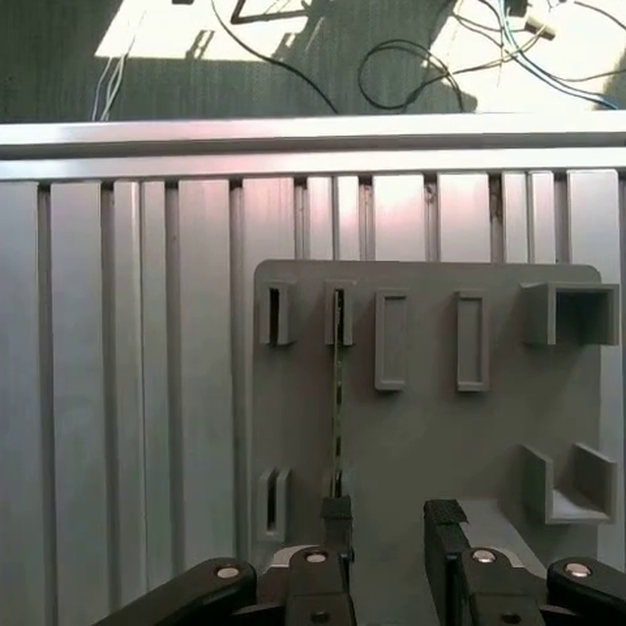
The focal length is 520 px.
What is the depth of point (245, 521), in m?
0.312
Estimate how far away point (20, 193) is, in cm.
31.7
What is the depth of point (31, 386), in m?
0.315
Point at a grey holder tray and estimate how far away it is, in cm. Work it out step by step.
Pixel: (471, 372)
Edge pixels: (251, 440), (596, 446)
Apparent size = √((596 - 251)² + (446 - 440)²) = 345 px
Physical size ≈ 20.5 cm
Distance = focal length × physical size / apparent size = 520 × 20.5 / 345 = 30.9 cm
